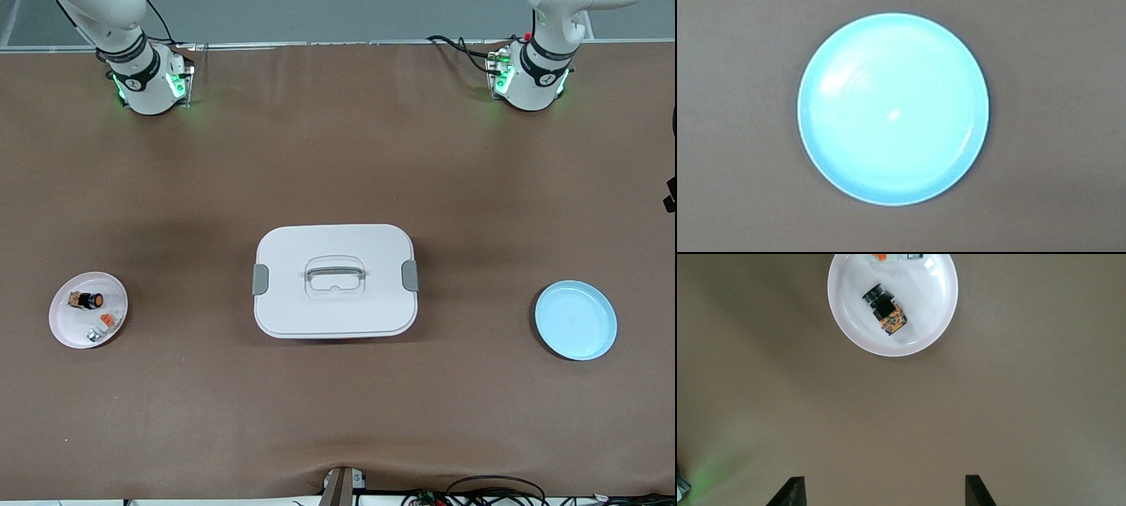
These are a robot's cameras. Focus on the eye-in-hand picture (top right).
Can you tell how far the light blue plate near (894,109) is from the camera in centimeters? 58.6
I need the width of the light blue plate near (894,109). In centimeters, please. 18.8
